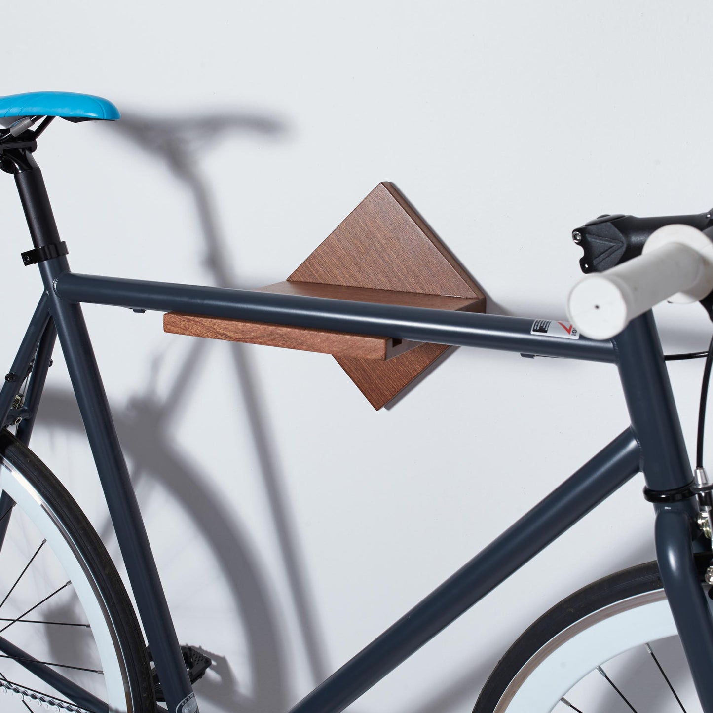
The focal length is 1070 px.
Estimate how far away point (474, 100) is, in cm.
98.5
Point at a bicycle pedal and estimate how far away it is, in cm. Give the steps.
Pixel: (191, 666)
Opposite edges: (153, 682), (208, 656)
Apparent size = sqrt((208 - 153)^2 + (682 - 656)^2) = 61 px
Real size ≈ 7.3 cm
Distance = focal length * real size / apparent size = 1070 * 7.3 / 61 = 128.0 cm
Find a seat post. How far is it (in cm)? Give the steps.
Pixel: (33, 197)
Opposite edges: (18, 148), (48, 244)
Apparent size = sqrt((48 - 18)^2 + (244 - 148)^2) = 101 px
Real size ≈ 9.6 cm
Distance = focal length * real size / apparent size = 1070 * 9.6 / 101 = 101.7 cm
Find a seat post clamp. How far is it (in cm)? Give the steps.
Pixel: (45, 253)
Opposite edges: (22, 259), (66, 246)
Apparent size = sqrt((66 - 22)^2 + (259 - 246)^2) = 46 px
Real size ≈ 4.4 cm
Distance = focal length * real size / apparent size = 1070 * 4.4 / 46 = 102.3 cm
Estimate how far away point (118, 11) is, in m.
1.125
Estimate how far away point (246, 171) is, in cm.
111.3
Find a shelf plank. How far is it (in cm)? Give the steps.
Pixel: (287, 336)
Opposite edges: (163, 320), (418, 344)
Apparent size = sqrt((418 - 163)^2 + (344 - 320)^2) = 256 px
Real size ≈ 22.1 cm
Distance = focal length * real size / apparent size = 1070 * 22.1 / 256 = 92.4 cm
